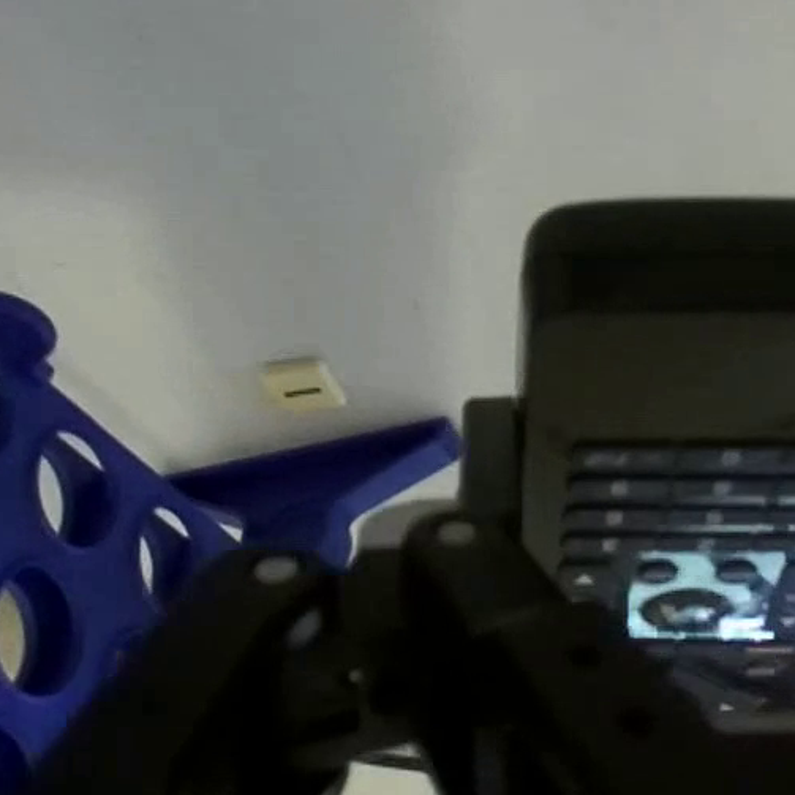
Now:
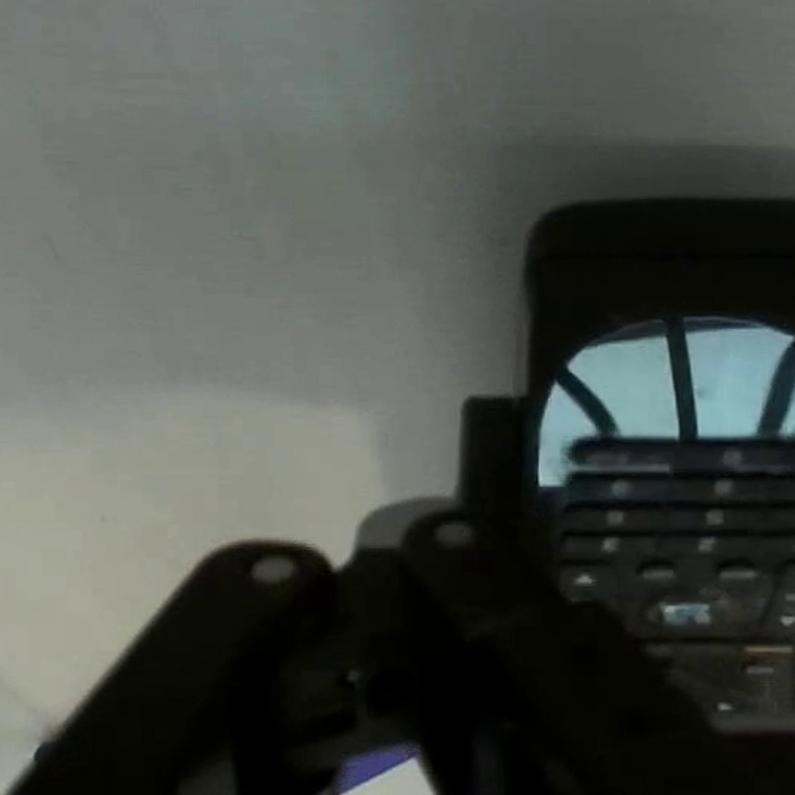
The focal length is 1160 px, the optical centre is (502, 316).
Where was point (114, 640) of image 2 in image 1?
[209, 372]
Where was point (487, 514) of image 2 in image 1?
on the gripper
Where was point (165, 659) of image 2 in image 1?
on the gripper
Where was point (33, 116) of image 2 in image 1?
out of view
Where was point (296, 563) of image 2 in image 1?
on the gripper
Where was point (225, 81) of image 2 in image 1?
out of view
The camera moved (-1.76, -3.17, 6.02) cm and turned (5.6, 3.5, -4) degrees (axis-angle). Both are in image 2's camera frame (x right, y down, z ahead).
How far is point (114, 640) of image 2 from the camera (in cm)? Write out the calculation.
Same point in image 1: (209, 372)
Lens distortion: small
With the camera's turn undone = (209, 372) rotated by (-5.6, -3.5, 4) degrees = (122, 465)
Disparity in y = 465 - 640 = -175 px
Pixels from centre = 465 - 316 = 149 px
Depth = (focal length * move down - pixels from centre * move ahead) / disparity = (1160 * (-3.17) - 149 * 6.02) / (-175) = (-3677.2 - 896.98) / (-175) = -4574.18 / (-175) = 26.1 cm
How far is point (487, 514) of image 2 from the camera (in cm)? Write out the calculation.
Same point in image 1: it moves with the camera, so can't triangulate
Depth ≈ 12.9 cm
